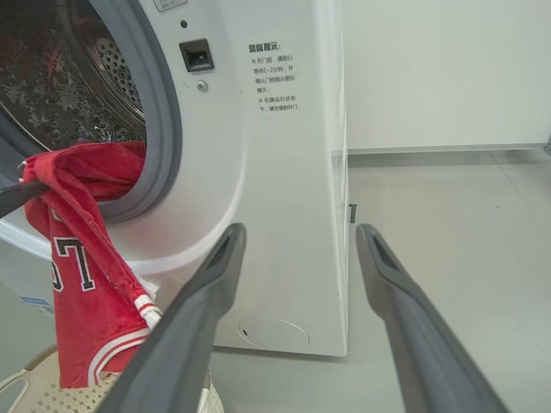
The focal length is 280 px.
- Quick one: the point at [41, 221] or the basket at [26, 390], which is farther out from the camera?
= basket at [26, 390]
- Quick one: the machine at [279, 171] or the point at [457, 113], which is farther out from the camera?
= point at [457, 113]
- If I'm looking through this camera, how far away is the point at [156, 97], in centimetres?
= 22.2
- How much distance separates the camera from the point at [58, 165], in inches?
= 8.8
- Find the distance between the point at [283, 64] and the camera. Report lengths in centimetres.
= 18.3
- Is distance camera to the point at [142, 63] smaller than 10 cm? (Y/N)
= N
